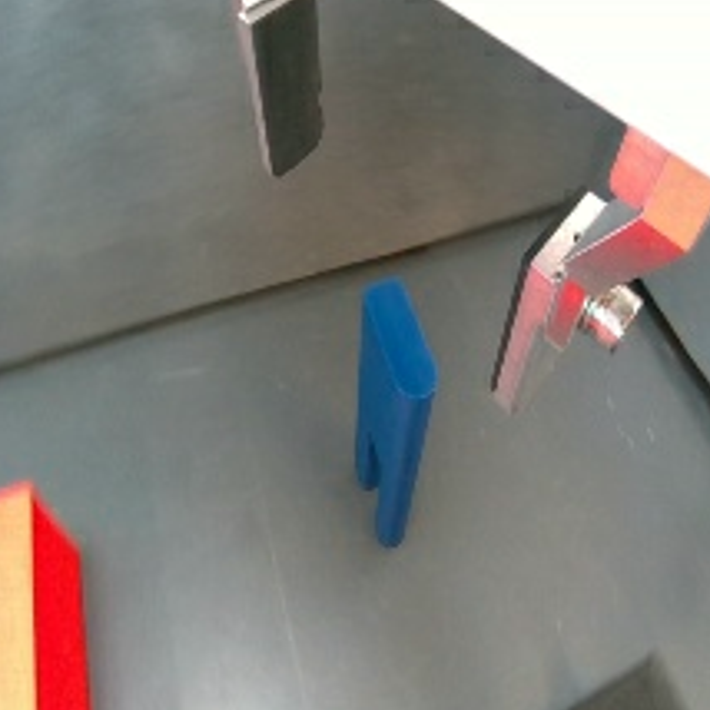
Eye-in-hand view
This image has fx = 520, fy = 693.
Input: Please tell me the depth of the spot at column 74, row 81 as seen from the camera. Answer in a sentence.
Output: The spot at column 74, row 81 is at a depth of 0.265 m.
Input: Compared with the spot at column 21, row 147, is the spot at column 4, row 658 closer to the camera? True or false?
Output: true
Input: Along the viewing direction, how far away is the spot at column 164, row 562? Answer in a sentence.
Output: The spot at column 164, row 562 is at a depth of 0.240 m.
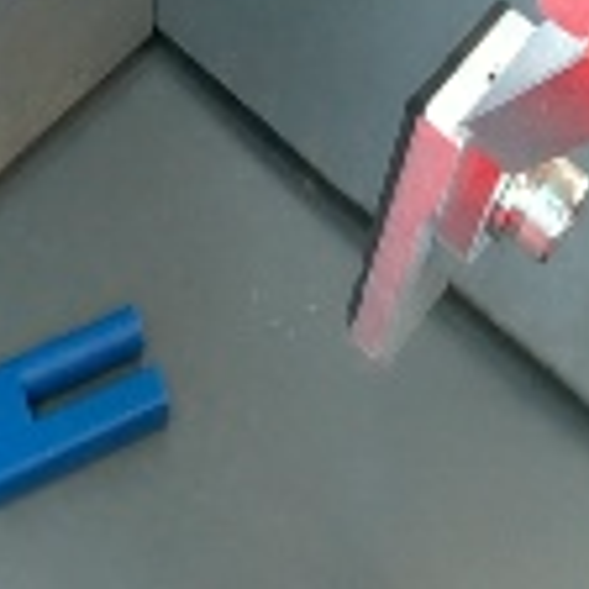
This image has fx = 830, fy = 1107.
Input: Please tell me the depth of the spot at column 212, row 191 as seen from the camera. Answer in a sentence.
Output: The spot at column 212, row 191 is at a depth of 0.373 m.
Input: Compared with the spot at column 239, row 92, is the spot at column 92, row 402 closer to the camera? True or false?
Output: true
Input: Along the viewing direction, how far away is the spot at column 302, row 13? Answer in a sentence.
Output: The spot at column 302, row 13 is at a depth of 0.377 m.
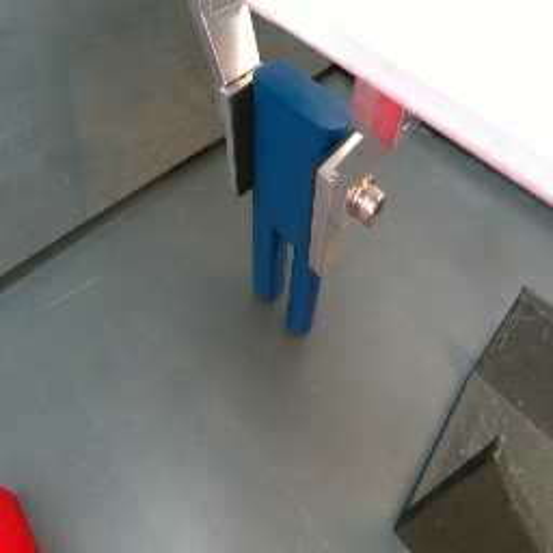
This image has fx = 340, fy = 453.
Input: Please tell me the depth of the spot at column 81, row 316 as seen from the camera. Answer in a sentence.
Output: The spot at column 81, row 316 is at a depth of 0.187 m.
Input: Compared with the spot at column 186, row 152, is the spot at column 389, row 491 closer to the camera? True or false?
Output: true
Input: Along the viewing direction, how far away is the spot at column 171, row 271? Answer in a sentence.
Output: The spot at column 171, row 271 is at a depth of 0.205 m.
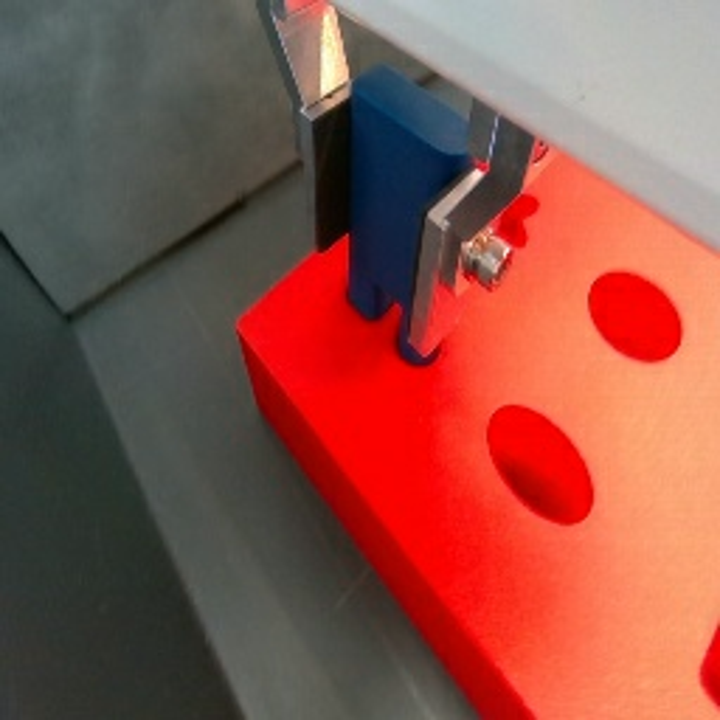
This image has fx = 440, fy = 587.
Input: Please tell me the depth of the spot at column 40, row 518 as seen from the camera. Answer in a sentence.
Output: The spot at column 40, row 518 is at a depth of 0.128 m.
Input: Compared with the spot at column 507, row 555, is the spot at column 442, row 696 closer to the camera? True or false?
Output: false
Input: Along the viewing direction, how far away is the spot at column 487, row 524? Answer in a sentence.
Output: The spot at column 487, row 524 is at a depth of 0.138 m.
